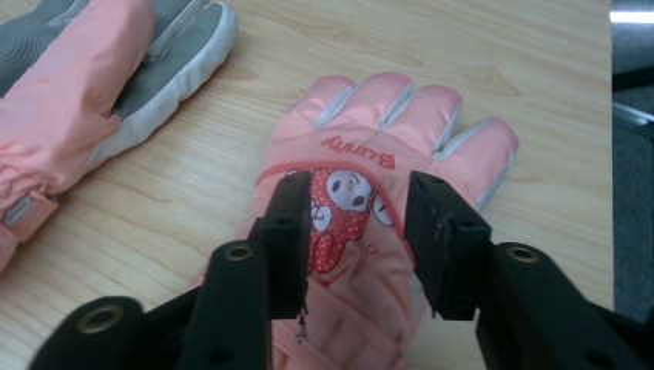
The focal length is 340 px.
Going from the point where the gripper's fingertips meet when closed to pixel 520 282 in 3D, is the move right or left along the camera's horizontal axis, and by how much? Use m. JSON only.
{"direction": "right", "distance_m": 0.026}

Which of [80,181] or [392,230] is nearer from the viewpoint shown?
[392,230]

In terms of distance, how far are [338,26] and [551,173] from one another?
16.8 cm

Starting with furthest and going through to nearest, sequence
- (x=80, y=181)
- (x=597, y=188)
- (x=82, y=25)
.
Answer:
(x=597, y=188) → (x=80, y=181) → (x=82, y=25)

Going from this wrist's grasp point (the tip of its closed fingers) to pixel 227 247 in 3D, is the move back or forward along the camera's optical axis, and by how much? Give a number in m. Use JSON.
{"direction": "back", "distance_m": 0.041}

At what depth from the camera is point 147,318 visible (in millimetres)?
61

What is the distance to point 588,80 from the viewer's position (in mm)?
234

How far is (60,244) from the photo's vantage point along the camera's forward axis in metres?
0.158

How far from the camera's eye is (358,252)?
12.8 centimetres

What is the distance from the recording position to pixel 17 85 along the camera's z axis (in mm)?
145

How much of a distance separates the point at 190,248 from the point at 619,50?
60.46 inches

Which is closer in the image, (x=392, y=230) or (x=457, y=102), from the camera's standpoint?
(x=392, y=230)

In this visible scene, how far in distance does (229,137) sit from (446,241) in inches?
5.81

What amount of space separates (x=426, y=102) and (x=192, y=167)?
5.08 inches

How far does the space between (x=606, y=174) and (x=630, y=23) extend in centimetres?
149.2

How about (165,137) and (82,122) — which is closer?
(82,122)

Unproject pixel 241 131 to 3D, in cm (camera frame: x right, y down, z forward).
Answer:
(-4.9, -3.0, 19.3)

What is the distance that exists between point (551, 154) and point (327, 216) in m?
0.158

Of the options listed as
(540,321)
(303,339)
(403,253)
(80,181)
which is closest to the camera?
(540,321)

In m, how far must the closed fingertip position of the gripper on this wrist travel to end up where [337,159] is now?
0.038

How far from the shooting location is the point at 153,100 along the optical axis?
17.3cm

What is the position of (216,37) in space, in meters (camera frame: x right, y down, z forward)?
(-0.062, -0.083, 0.188)

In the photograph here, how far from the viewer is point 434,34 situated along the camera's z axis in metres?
0.242

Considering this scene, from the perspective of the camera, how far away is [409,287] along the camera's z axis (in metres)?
0.124

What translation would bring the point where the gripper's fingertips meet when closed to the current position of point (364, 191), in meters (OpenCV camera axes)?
(0.007, -0.004, 0.024)

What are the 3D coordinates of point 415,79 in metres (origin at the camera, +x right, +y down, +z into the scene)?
(0.059, -0.069, 0.221)

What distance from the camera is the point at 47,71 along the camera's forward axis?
5.71 inches
